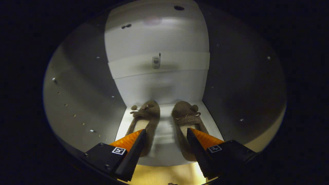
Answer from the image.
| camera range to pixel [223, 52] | 15 centimeters. |
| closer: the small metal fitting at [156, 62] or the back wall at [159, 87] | The small metal fitting. |
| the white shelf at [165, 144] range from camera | 20 centimeters. |
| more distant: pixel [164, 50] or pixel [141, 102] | Pixel [141, 102]. |
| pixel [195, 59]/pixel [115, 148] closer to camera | Pixel [115, 148]. |
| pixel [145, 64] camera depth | 24 centimeters. |
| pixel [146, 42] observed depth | 20 centimeters. |
